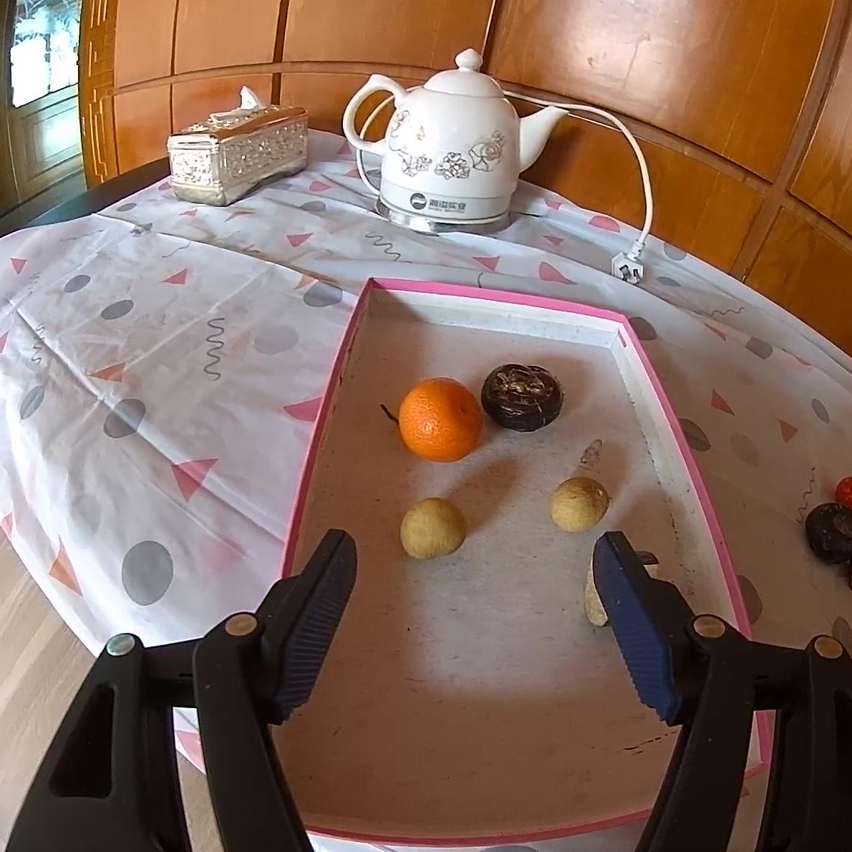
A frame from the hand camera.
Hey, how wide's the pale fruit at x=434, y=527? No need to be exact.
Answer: 1 in
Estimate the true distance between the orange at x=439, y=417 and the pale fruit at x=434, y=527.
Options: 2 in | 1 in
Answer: 2 in
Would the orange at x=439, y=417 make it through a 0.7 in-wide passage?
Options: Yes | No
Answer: No
